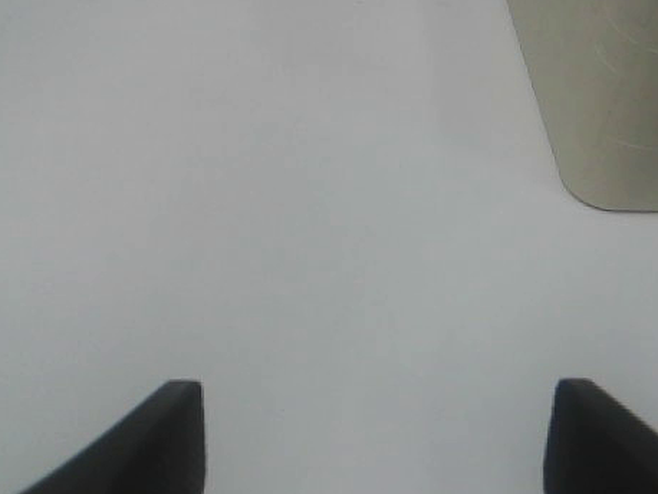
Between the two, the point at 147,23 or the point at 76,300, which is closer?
the point at 76,300

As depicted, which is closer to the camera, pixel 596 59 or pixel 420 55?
pixel 596 59

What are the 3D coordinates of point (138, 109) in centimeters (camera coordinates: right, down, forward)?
(-13.3, -9.6, 51.5)

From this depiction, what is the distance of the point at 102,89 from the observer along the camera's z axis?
0.528 m

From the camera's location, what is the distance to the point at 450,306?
0.412 m

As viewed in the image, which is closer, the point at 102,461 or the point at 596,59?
the point at 102,461

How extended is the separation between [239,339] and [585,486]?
306 mm

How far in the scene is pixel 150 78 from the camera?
1.765 ft

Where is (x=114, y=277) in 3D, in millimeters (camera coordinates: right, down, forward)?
(-122, 18, 420)

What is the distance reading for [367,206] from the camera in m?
0.461

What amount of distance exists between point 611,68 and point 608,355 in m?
0.160

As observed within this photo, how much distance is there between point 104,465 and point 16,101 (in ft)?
1.585

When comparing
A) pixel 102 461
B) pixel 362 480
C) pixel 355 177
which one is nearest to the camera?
pixel 102 461

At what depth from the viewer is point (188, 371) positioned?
0.382 meters

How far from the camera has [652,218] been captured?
17.96 inches

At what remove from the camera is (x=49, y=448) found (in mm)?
354

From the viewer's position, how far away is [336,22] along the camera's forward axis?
59.4 centimetres

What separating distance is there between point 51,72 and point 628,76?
396 mm

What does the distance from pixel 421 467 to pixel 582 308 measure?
140mm

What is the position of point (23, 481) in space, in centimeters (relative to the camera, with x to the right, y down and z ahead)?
(-13.9, 10.8, 34.3)

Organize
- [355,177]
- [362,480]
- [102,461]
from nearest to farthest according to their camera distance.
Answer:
[102,461] → [362,480] → [355,177]

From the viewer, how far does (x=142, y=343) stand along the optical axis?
15.45 inches

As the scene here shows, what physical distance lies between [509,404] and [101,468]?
31.2 cm
